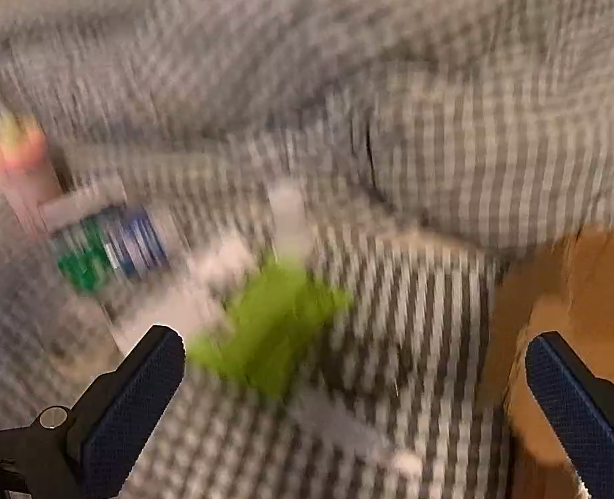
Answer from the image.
The distance from the camera to pixel (458,432) is 31 cm.
The distance from the camera to pixel (110,345) is 36 cm.
The distance from the camera to pixel (217,32) is 35 cm.
The distance from the camera to pixel (128,148) is 50 cm.
The distance from the camera to pixel (332,240) is 47 cm.
